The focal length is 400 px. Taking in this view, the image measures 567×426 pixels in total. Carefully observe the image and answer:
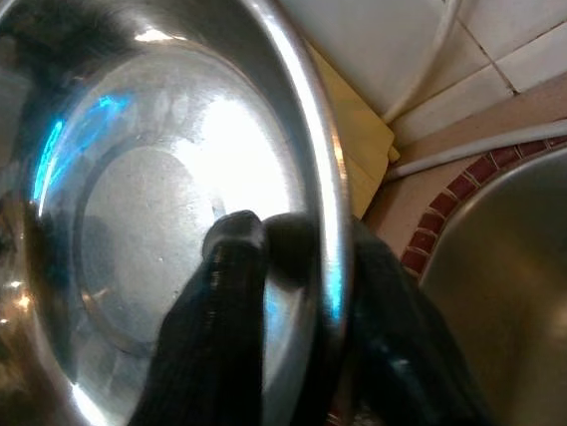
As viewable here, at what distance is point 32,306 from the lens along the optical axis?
165 mm

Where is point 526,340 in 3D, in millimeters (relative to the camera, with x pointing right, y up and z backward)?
(188, -99, -312)

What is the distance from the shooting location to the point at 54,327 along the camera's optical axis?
160 mm

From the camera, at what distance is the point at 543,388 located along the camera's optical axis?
0.991 feet

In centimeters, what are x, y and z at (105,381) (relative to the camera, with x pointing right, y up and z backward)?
(-6.6, -6.2, -14.4)

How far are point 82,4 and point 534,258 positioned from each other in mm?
327

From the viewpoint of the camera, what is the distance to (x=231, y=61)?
11.7cm

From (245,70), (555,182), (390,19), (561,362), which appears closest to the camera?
(245,70)

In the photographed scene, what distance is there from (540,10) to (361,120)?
16.1 centimetres

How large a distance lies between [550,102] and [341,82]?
0.598 ft

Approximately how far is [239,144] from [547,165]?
24.6cm

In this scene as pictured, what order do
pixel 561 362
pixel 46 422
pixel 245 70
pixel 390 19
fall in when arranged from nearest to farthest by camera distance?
1. pixel 245 70
2. pixel 46 422
3. pixel 561 362
4. pixel 390 19

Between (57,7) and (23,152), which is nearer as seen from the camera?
(57,7)

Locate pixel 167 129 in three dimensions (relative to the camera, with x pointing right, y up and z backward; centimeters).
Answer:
(-4.0, 2.9, -13.5)

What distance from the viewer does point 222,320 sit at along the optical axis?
2.37 inches

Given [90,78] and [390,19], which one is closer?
[90,78]

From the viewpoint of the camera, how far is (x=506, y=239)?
0.992 ft

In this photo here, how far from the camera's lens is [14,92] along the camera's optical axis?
0.490ft

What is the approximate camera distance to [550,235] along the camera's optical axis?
0.29 metres

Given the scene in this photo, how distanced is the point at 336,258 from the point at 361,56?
0.37 m

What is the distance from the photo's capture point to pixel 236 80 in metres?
0.12

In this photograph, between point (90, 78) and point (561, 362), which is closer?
point (90, 78)

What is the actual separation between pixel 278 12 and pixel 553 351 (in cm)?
34.5
